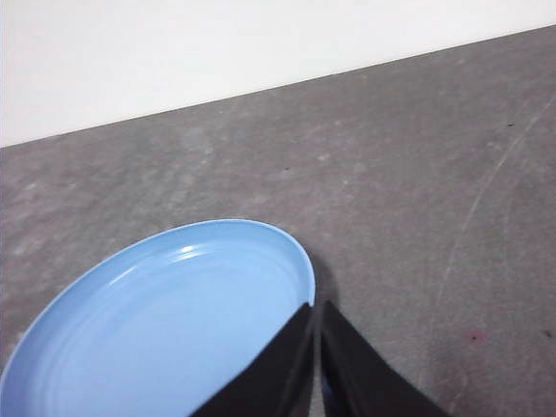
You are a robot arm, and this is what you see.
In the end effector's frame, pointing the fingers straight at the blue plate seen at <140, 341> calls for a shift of 4.7 in left and 4.7 in down.
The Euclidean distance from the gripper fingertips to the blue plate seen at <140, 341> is 8.7 in.
